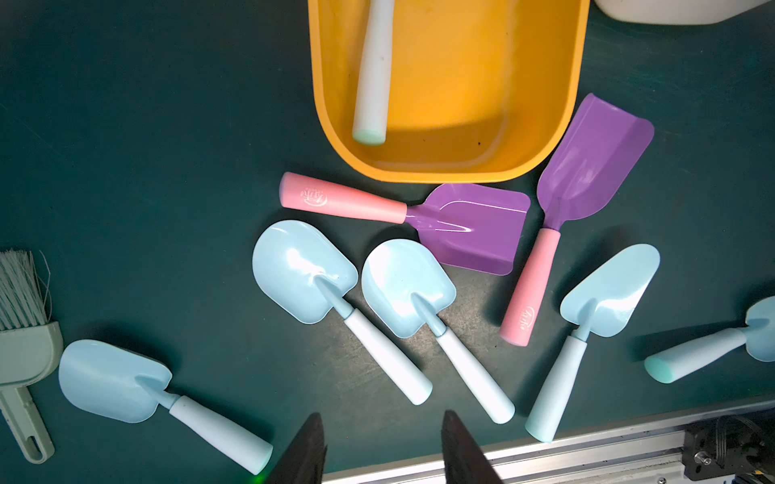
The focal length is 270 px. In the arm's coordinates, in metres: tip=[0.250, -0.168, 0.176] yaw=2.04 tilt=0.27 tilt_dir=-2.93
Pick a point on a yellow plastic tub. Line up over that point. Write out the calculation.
Yellow plastic tub: at (488, 57)
Going straight down, the gripper lands at: (372, 276)
Error right in the image ≈ 0.098 m
Error up in the image ≈ 0.170 m
Image right, in the arm's axes = (cos(yaw), sin(yaw)) = (cos(2.04), sin(2.04)) = (-0.452, 0.892)
Image up, in the arm's axes = (-sin(yaw), cos(yaw)) = (-0.892, -0.452)
Move = error right · image right + error up · image up = 0.098 · (-0.452, 0.892) + 0.170 · (-0.892, -0.452) = (-0.196, 0.011) m
New position = tip + move = (0.250, -0.168) + (-0.196, 0.011) = (0.054, -0.157) m
Length of the move = √((-0.196)² + 0.011²) = 0.196 m
Lined up already (within 0.02 m)? 0.196 ≥ 0.02, so no
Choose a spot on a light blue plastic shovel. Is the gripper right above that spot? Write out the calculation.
Light blue plastic shovel: at (598, 306)
Going straight down, the gripper lands at: (372, 276)
Error right in the image ≈ 0.225 m
Error up in the image ≈ -0.037 m
Image right, in the arm's axes = (cos(yaw), sin(yaw)) = (cos(2.04), sin(2.04)) = (-0.452, 0.892)
Image up, in the arm's axes = (-sin(yaw), cos(yaw)) = (-0.892, -0.452)
Move = error right · image right + error up · image up = 0.225 · (-0.452, 0.892) + (-0.037) · (-0.892, -0.452) = (-0.069, 0.217) m
New position = tip + move = (0.250, -0.168) + (-0.069, 0.217) = (0.181, 0.049) m
Length of the move = √((-0.069)² + 0.217²) = 0.228 m
Lined up (within 0.02 m)? 0.228 ≥ 0.02, so no
